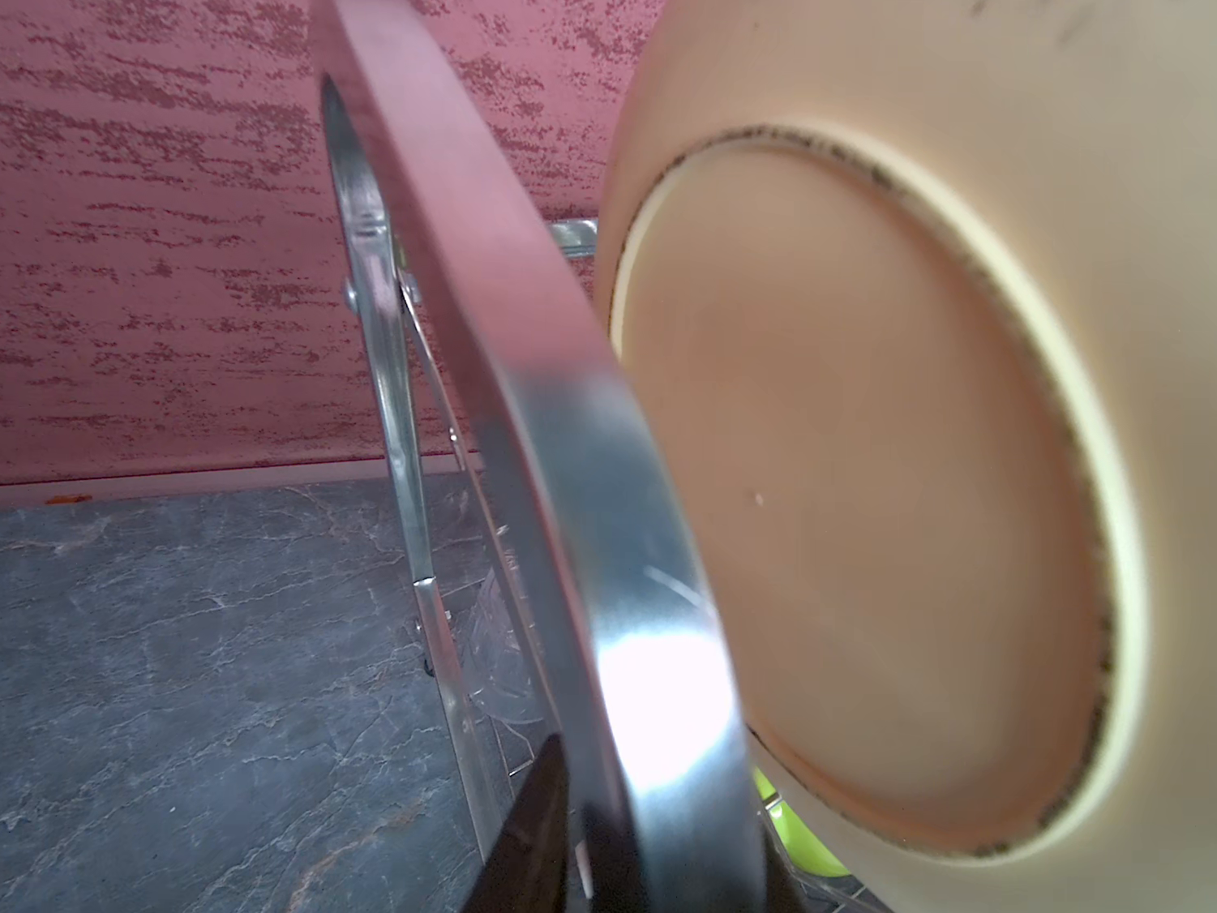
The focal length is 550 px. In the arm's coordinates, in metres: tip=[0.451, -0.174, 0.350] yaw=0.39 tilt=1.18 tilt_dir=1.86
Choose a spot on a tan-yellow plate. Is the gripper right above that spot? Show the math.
Tan-yellow plate: at (1008, 263)
Going straight down, the gripper lands at: (494, 897)
Offset right in the image: about 0.018 m
Offset up in the image: about 0.026 m
Image right, in the arm's axes = (cos(yaw), sin(yaw)) = (cos(0.39), sin(0.39)) = (0.925, 0.380)
Image up, in the arm's axes = (-sin(yaw), cos(yaw)) = (-0.380, 0.925)
Move = offset right * image right + offset up * image up = 0.018 * (0.925, 0.380) + 0.026 * (-0.380, 0.925) = (0.007, 0.031) m
New position = tip + move = (0.451, -0.174) + (0.007, 0.031) = (0.458, -0.143) m
Length of the move = sqrt(0.007^2 + 0.031^2) = 0.032 m
Lined up (within 0.02 m)? 0.032 >= 0.02, so no
